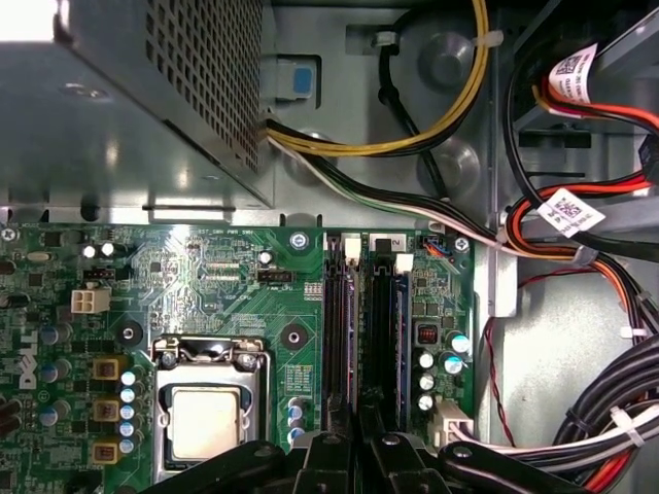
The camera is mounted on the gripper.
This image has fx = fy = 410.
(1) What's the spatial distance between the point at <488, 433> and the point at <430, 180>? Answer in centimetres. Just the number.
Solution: 12.1
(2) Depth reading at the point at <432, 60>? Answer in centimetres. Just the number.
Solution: 19.5
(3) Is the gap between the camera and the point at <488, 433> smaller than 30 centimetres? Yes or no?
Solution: yes
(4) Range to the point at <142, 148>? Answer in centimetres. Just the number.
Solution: 8.7
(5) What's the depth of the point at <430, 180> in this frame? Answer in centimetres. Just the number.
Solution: 19.2
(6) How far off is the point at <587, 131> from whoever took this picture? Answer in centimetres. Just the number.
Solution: 18.6
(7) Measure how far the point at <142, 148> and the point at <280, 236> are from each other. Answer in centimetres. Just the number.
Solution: 10.0
